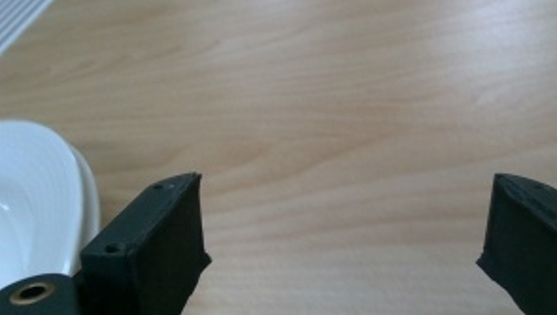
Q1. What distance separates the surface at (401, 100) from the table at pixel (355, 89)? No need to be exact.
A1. 26 mm

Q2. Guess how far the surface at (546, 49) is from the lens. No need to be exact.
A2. 180 mm

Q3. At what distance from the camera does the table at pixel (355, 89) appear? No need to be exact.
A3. 210 mm

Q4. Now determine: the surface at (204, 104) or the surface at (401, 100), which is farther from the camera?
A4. the surface at (204, 104)

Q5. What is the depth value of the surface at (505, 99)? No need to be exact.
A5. 172 mm

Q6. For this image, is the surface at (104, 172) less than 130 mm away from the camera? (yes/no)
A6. no

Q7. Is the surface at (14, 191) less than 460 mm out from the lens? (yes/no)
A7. yes

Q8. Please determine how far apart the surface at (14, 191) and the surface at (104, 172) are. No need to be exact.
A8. 59 mm

